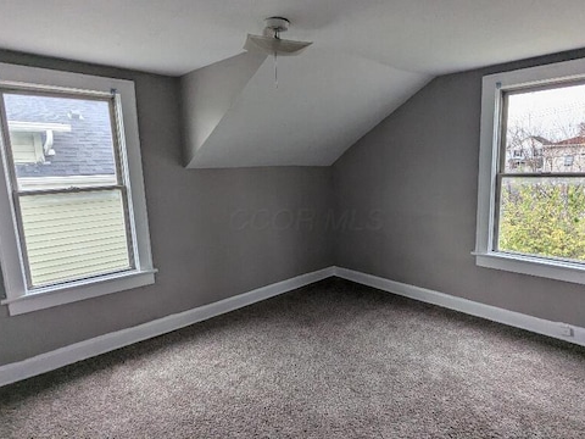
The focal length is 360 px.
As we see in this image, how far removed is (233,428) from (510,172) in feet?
9.21

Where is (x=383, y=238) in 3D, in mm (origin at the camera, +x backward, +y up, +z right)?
(-3952, -210, 1020)

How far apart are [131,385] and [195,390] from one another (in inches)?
17.8

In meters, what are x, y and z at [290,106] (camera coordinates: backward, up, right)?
(-2.89, 0.91, -0.01)

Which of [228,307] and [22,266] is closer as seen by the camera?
[22,266]

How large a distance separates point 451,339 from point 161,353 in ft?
7.53

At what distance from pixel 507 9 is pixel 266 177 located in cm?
254

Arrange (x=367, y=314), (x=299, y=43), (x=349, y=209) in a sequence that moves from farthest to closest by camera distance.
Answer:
(x=349, y=209) > (x=367, y=314) > (x=299, y=43)

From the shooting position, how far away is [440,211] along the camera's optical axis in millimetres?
3385

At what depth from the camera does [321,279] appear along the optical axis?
4.43m

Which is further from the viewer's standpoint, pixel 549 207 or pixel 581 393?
pixel 549 207

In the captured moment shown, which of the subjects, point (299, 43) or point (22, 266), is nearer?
point (299, 43)

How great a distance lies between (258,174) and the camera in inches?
147

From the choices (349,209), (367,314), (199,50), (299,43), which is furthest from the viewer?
(349,209)

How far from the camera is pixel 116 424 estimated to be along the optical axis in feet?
6.77

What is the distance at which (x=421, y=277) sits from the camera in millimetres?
3628

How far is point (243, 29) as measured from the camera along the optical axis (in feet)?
6.71

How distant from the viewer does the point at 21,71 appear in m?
2.38

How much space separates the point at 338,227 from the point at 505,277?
6.46ft

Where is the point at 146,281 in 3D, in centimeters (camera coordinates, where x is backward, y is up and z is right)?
(-306, -52, -122)

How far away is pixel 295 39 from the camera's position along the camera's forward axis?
85.8 inches

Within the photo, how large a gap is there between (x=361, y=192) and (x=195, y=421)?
112 inches

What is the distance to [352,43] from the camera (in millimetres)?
2284
